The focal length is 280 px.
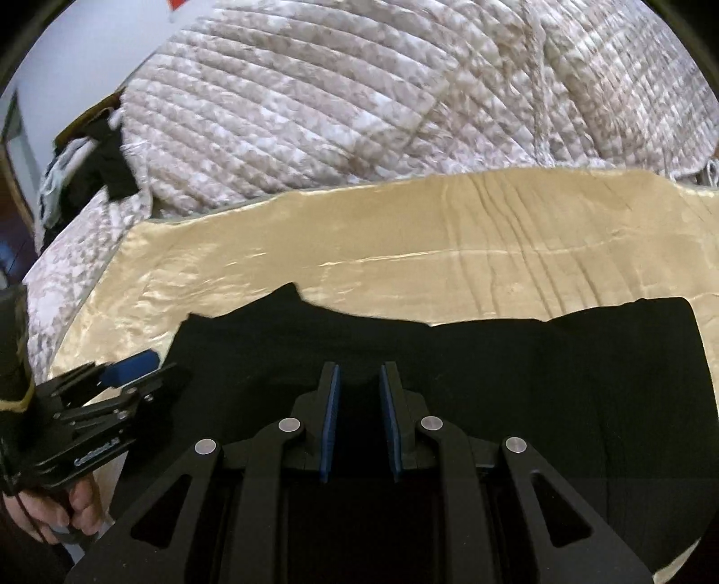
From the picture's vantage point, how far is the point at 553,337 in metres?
0.129

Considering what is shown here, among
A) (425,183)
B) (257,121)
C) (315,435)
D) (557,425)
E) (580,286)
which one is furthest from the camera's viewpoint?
(257,121)

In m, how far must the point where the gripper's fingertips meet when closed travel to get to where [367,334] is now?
0.042

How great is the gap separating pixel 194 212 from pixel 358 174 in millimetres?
341

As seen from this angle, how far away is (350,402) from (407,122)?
357 mm

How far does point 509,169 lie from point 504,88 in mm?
133

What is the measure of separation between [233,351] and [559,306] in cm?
23.0

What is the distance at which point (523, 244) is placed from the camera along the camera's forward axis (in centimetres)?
20.2

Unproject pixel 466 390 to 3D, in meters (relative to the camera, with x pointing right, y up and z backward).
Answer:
(0.055, -0.045, -0.127)

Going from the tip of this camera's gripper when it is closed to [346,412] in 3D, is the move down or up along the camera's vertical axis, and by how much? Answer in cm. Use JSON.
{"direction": "down", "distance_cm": 2.0}

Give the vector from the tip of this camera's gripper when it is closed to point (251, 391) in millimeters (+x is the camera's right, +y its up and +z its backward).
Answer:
(-65, -18, -24)

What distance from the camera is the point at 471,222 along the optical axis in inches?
9.40

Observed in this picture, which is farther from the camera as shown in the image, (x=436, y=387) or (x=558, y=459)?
(x=436, y=387)

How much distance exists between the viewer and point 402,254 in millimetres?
230

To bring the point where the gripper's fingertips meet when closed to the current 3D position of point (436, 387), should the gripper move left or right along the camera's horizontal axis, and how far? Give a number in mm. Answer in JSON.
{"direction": "right", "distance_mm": 39}

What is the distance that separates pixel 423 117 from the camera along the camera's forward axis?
31.2 cm

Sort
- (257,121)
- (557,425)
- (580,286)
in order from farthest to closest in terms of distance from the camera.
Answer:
(257,121) > (580,286) > (557,425)

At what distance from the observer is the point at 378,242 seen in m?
0.252

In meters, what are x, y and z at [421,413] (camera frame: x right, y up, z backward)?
(0.021, -0.037, -0.085)

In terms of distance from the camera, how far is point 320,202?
34.8 centimetres

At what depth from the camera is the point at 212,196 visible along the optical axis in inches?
17.39

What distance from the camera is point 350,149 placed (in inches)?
14.19

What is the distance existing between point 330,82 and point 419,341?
1.265ft

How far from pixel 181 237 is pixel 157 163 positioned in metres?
0.206

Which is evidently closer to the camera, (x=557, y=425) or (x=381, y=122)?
(x=557, y=425)

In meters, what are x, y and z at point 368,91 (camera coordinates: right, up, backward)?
(0.016, 0.292, -0.304)

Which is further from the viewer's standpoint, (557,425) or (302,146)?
(302,146)
